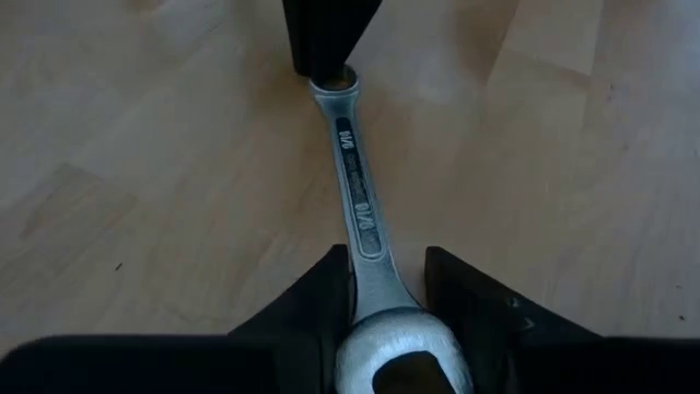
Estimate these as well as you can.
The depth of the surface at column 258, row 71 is 6.2in.
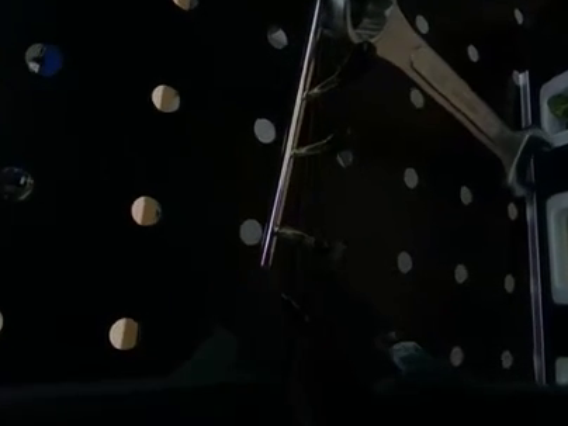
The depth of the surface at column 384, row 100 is 7.0in.
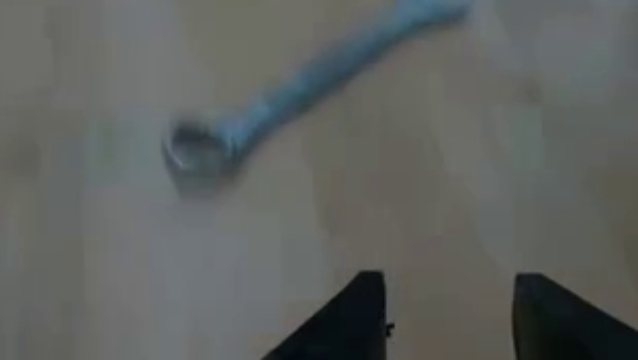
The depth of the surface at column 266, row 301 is 7.3in.
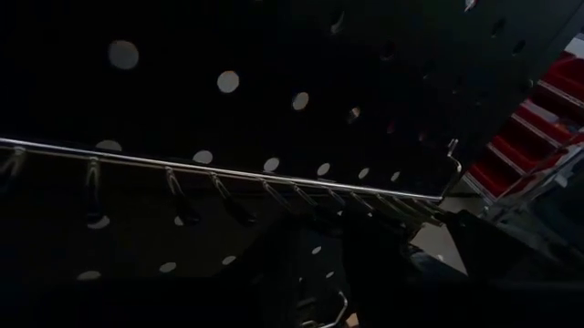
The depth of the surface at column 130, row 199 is 3.9in.
